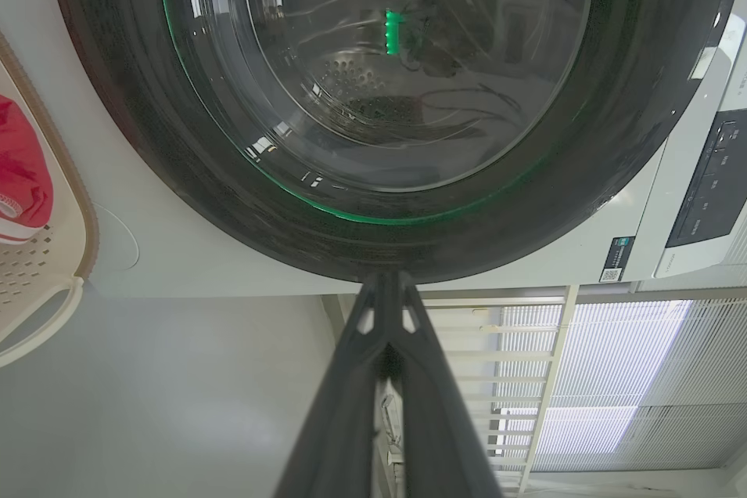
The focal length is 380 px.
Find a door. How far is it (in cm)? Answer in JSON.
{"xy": [199, 182], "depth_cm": 34.3}
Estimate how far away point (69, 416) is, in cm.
48.8
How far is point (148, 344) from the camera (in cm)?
65.0
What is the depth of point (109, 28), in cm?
28.0
